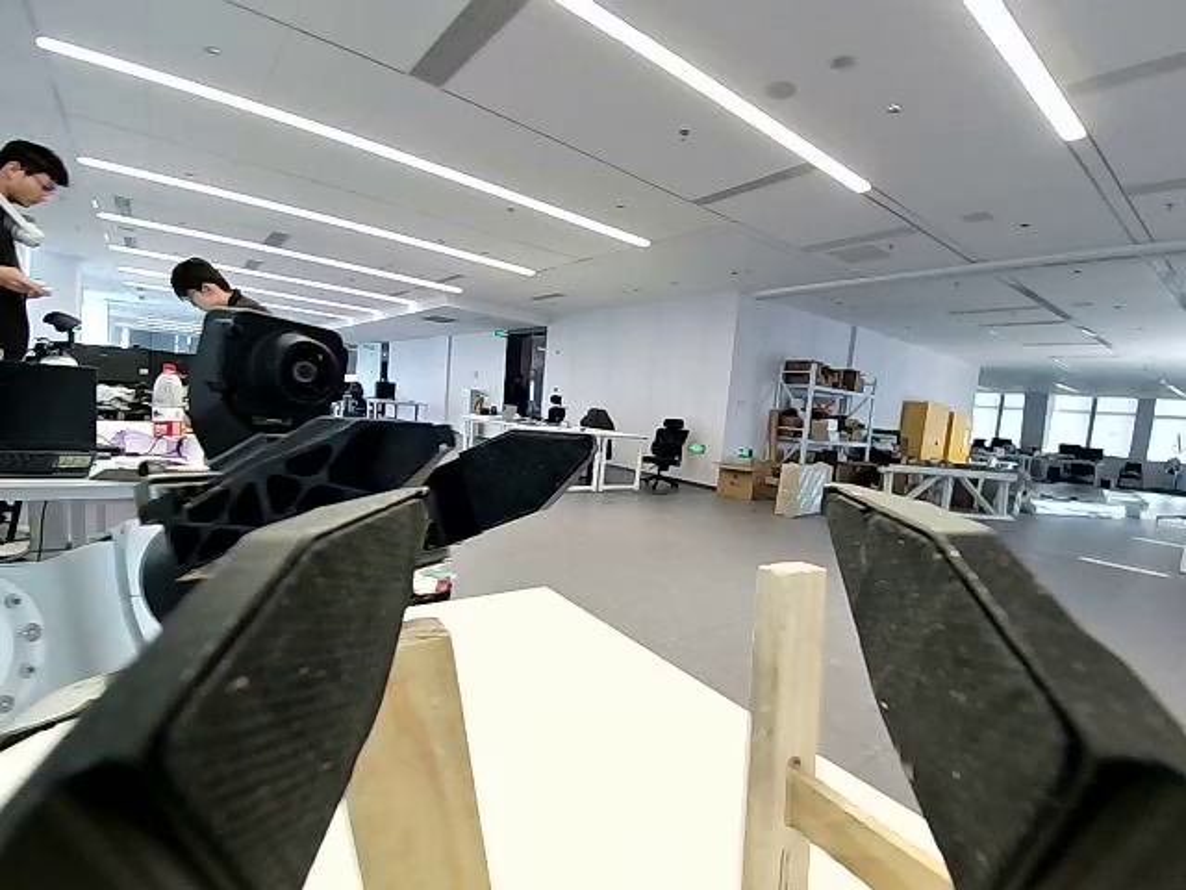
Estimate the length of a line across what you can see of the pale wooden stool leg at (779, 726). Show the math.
True size ≈ 2.5 cm
Endpoints: (751, 725), (817, 729)
Apparent size = √((817 − 751)² + (729 − 725)²) = 66 px
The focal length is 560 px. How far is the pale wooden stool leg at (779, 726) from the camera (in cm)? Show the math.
Distance from the camera = focal length × true size ÷ apparent size = 560 × 2.5 ÷ 66 = 21.2 cm
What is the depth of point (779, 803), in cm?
21.7
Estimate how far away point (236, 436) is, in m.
0.178
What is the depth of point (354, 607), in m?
0.075
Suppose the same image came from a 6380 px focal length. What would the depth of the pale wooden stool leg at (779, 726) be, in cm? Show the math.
Distance from the camera = focal length × true size ÷ apparent size = 6380 × 2.5 ÷ 66 = 241.7 cm
